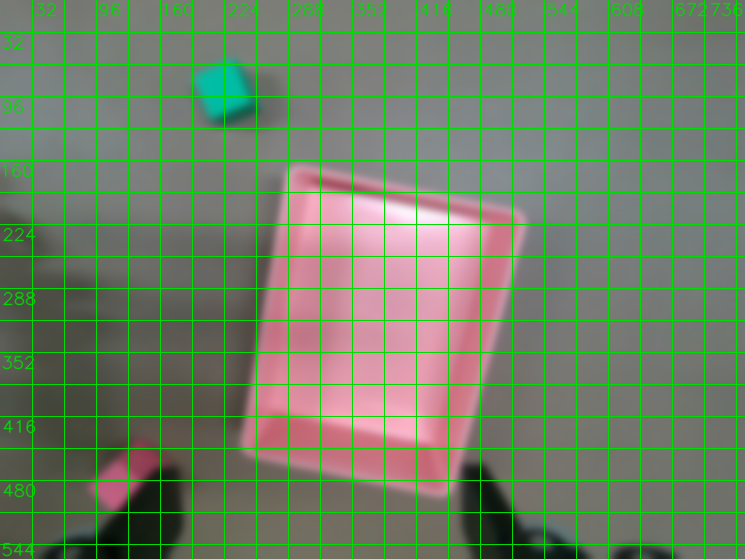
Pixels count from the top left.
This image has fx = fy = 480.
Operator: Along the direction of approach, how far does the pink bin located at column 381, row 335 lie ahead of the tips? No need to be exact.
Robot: 17 inches
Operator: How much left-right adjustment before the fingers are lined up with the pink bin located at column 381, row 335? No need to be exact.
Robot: right by 2 inches
